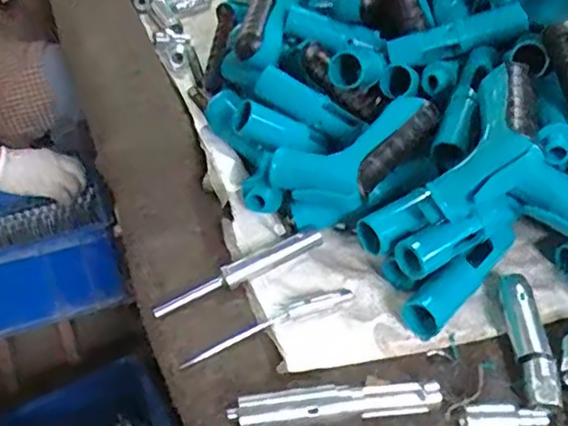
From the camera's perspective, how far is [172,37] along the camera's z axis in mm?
739

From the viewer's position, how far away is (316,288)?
476 millimetres

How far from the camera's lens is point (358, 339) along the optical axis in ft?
1.443

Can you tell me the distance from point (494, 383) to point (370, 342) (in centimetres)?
8.7

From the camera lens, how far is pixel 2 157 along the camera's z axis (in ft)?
2.969

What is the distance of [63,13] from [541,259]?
0.781 meters

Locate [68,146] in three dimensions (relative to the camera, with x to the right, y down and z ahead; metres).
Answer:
(-0.379, -0.118, 1.122)

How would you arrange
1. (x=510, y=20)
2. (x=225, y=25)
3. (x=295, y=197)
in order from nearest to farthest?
(x=295, y=197) < (x=510, y=20) < (x=225, y=25)

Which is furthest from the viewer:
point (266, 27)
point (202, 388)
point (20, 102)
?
point (20, 102)

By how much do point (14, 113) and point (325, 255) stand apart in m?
0.777

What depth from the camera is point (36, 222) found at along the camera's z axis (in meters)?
0.980

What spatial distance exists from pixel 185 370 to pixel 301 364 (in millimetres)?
80

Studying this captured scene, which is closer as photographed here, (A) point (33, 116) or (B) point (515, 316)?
(B) point (515, 316)

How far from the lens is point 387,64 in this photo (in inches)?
21.78

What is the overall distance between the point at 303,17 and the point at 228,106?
125mm

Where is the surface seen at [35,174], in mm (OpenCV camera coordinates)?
(-362, -57, 932)

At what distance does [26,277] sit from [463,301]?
22.98 inches

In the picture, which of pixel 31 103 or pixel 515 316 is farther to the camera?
pixel 31 103

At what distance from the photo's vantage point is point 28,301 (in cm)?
82.8

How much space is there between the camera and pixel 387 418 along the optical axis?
0.389 metres

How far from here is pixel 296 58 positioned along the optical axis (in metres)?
0.616

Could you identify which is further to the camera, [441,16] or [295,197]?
[441,16]

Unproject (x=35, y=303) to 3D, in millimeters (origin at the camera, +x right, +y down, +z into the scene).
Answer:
(-323, 118, 832)
